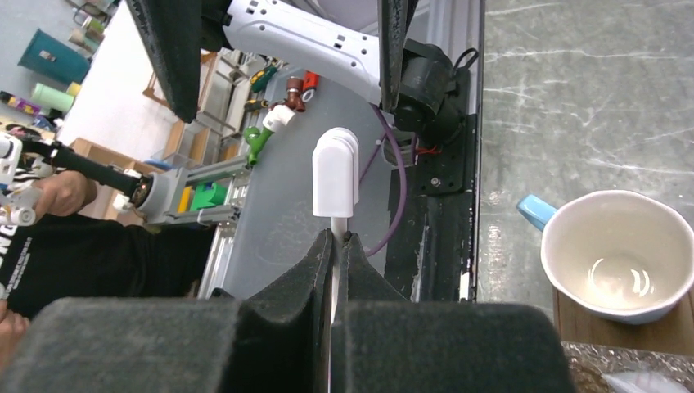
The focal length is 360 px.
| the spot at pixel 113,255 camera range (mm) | 960 |
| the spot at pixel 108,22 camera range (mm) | 2484 |
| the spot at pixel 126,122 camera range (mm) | 2343 |
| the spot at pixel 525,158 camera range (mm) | 427 |
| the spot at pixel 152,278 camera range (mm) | 1012 |
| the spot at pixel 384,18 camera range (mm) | 115 |
